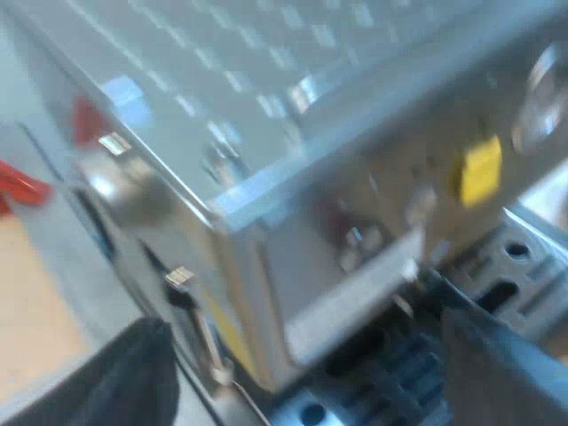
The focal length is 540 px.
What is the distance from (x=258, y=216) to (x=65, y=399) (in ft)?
0.248

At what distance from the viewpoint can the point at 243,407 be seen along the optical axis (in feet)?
1.273

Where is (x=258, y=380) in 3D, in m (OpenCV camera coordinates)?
(-0.013, 0.059, 0.208)

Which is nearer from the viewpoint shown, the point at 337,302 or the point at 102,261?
the point at 337,302

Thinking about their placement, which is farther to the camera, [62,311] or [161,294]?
[62,311]

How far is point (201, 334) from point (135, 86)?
198 millimetres

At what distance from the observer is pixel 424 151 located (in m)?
0.181

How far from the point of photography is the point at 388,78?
171mm

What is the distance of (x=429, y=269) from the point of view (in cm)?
23.6

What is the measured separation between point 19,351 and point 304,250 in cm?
43.5

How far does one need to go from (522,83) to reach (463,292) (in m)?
0.259

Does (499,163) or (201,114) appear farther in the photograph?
(499,163)

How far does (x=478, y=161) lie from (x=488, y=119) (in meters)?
0.016

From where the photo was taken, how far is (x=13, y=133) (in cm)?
64.3

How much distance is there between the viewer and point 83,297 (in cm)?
47.7

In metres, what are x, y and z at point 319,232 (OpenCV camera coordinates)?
(0.009, 0.002, 0.168)

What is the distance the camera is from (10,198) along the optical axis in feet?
1.917

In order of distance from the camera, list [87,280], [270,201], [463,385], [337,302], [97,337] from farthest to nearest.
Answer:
1. [87,280]
2. [97,337]
3. [337,302]
4. [270,201]
5. [463,385]

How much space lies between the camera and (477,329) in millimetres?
101

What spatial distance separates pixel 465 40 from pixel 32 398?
0.420 m

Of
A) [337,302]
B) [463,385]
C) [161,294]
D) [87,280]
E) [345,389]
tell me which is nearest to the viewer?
[463,385]

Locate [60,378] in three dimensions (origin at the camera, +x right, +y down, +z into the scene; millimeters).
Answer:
(-190, 125, 447)

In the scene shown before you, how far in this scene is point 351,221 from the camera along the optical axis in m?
0.176
